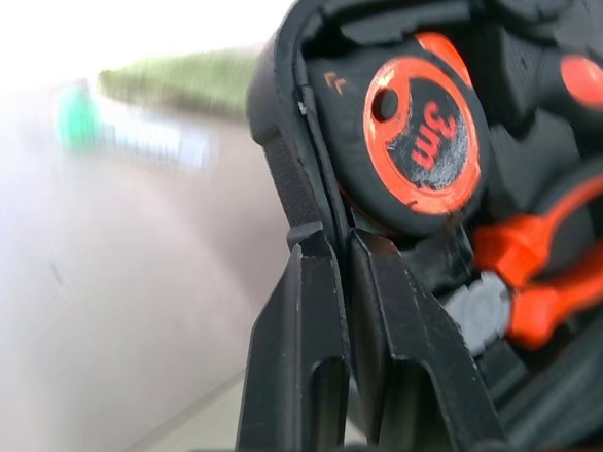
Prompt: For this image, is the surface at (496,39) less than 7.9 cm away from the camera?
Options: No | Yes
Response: No

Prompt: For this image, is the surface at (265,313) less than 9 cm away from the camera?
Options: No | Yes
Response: Yes

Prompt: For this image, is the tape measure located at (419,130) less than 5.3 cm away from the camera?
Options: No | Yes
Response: No

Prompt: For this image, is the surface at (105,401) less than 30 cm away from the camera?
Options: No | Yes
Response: Yes

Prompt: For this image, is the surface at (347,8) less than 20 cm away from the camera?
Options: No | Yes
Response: Yes

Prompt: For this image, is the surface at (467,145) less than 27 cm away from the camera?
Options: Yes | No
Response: Yes

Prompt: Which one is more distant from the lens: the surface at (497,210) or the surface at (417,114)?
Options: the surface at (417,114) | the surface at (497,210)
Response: the surface at (497,210)

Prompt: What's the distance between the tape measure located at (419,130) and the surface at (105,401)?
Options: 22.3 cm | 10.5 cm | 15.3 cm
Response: 15.3 cm

